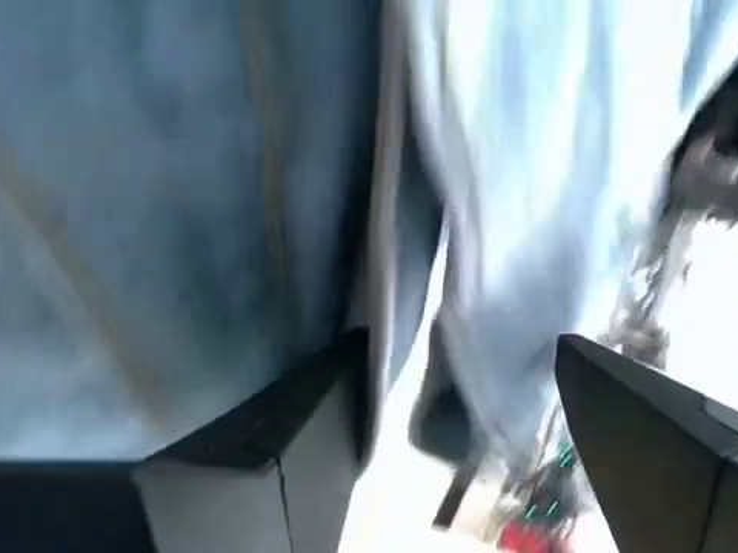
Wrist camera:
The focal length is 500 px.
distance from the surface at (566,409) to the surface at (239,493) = 7.0 centimeters.
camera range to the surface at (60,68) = 8.3 centimeters.
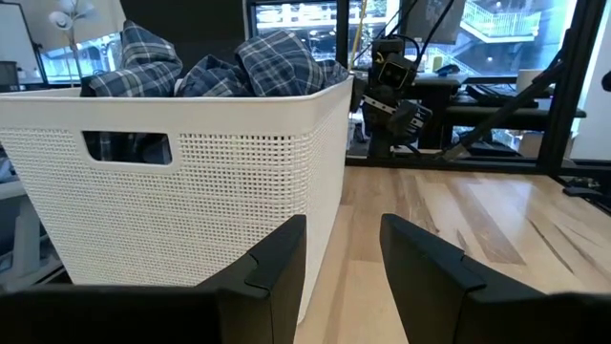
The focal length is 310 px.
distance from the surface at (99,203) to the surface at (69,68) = 400.9 centimeters.
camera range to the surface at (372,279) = 38.9 centimeters.
